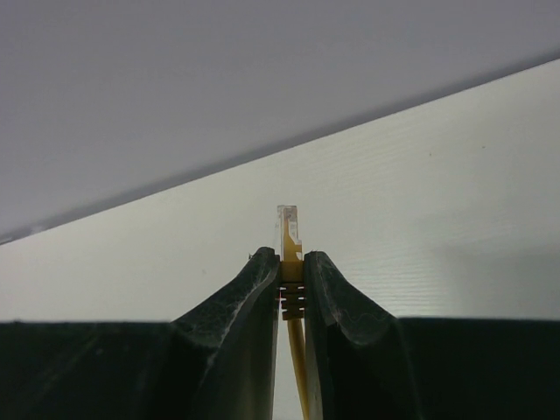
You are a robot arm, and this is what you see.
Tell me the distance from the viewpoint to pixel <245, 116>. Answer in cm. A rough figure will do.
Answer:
27
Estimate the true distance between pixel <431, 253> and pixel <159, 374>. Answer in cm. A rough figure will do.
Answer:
23
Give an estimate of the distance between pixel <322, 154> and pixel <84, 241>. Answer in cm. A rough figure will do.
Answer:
36
